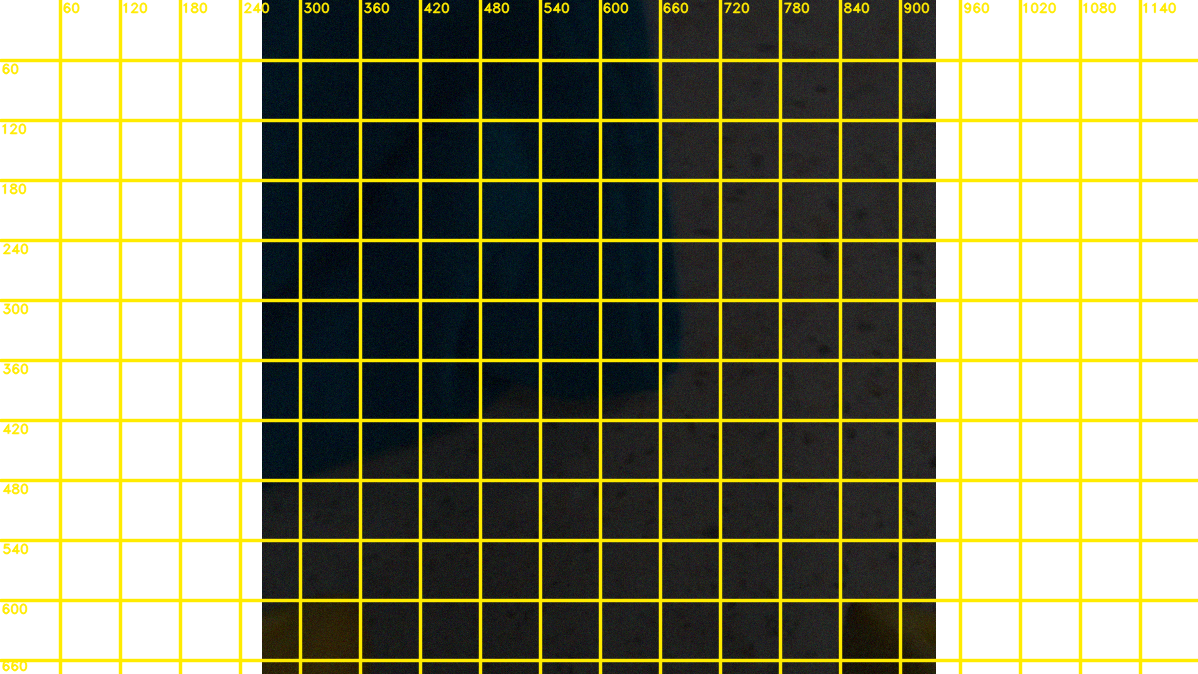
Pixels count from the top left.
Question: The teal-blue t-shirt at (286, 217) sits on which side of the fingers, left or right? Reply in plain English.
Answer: Left, as far as I can tell.

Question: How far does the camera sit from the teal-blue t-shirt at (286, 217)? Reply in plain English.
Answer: About 16.3 cm from the camera.

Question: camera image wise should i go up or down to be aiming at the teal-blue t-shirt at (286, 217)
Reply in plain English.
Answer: Go up.

